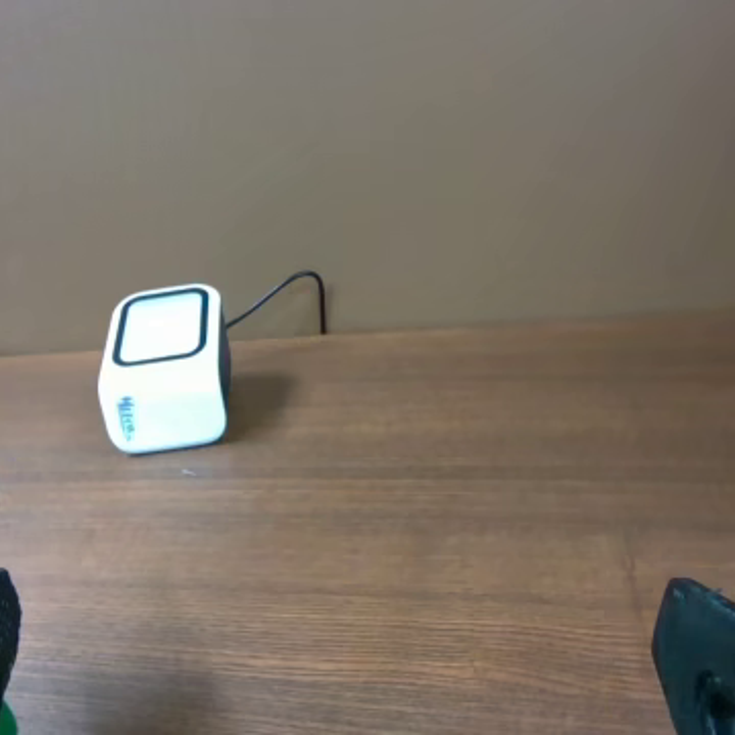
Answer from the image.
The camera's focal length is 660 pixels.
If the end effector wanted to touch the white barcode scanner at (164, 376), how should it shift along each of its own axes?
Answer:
Left: 12.6 centimeters; down: 13.3 centimeters; forward: 35.6 centimeters.
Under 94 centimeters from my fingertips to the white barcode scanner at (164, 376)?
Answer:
Yes.
